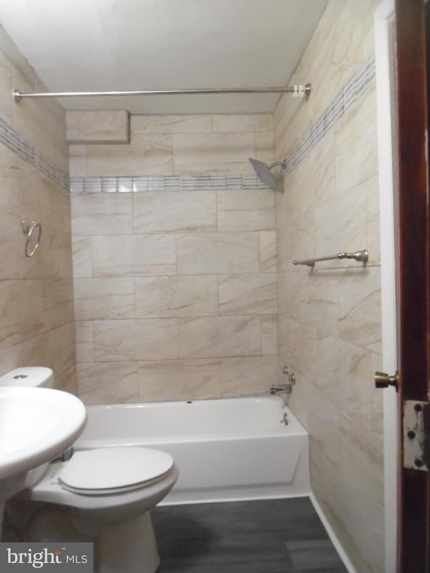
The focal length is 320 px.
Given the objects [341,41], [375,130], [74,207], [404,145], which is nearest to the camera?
[404,145]

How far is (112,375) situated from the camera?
7.96 ft

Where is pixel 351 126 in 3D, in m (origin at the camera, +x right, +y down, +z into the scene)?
(0.53, -0.62, 1.25)

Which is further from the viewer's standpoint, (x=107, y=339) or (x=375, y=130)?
(x=107, y=339)

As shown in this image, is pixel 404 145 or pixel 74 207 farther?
pixel 74 207

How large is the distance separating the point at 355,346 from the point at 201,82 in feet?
5.93

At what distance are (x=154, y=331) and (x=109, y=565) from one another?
1.36 m

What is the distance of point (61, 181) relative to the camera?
2.22 meters

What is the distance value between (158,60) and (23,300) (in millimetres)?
1493

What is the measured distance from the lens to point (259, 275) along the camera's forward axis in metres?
2.47

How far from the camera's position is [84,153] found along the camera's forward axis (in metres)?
2.38

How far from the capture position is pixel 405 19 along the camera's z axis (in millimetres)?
575

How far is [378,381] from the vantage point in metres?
0.70

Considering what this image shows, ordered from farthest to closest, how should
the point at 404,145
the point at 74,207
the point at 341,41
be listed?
the point at 74,207 → the point at 341,41 → the point at 404,145

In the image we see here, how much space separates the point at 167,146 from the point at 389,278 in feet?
6.29

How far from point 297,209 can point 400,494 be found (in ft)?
5.22

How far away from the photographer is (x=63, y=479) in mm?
1315

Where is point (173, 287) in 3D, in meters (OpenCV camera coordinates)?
(-0.31, 0.01, 2.44)

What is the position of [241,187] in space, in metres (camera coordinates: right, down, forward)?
(0.20, -0.75, 2.44)

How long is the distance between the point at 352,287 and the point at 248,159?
1.47 meters

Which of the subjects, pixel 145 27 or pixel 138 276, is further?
pixel 138 276

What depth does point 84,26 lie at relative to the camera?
1.55m

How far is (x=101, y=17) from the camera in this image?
1.49 m
